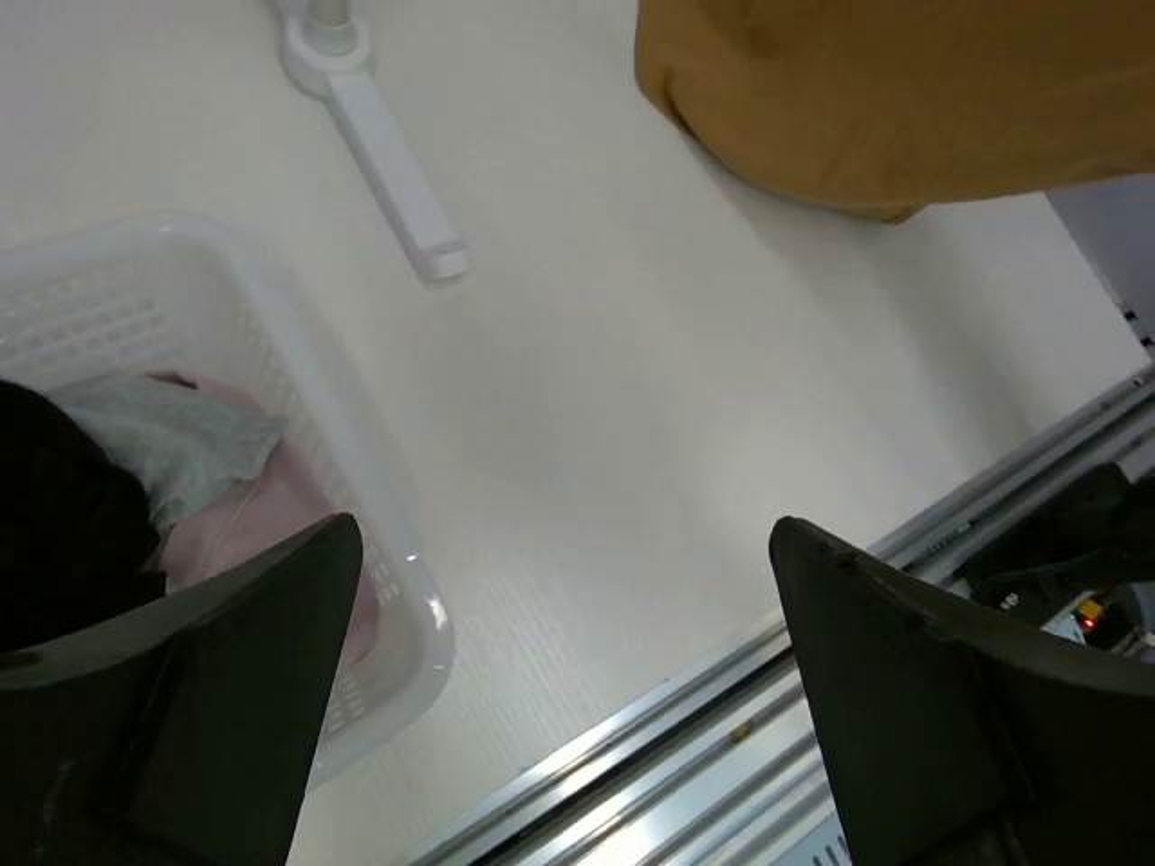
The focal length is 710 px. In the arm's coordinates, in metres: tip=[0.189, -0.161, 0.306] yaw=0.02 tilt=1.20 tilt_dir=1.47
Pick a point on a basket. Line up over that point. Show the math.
Basket: at (217, 289)
Where the gripper would land: (433, 618)
Error right in the image ≈ -0.124 m
Error up in the image ≈ 0.147 m
Image right, in the arm's axes = (cos(yaw), sin(yaw)) = (cos(0.02), sin(0.02)) = (1.000, 0.020)
Image up, in the arm's axes = (-sin(yaw), cos(yaw)) = (-0.020, 1.000)
Move = error right × image right + error up × image up = -0.124 × (1.000, 0.020) + 0.147 × (-0.020, 1.000) = (-0.127, 0.145) m
New position = tip + move = (0.189, -0.161) + (-0.127, 0.145) = (0.062, -0.016) m
Length of the move = √((-0.127)² + 0.145²) = 0.193 m
Lined up before the move (within 0.02 m)? 0.193 ≥ 0.02, so no
